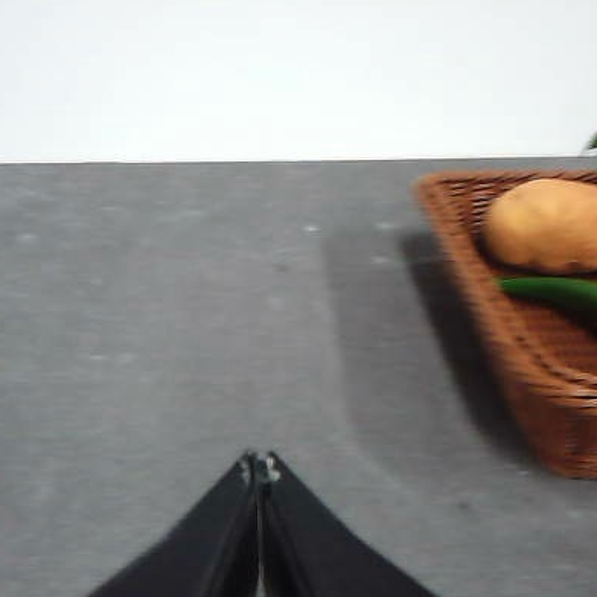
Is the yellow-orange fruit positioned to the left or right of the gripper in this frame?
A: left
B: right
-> B
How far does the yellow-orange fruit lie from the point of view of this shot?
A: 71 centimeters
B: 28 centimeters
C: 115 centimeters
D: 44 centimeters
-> D
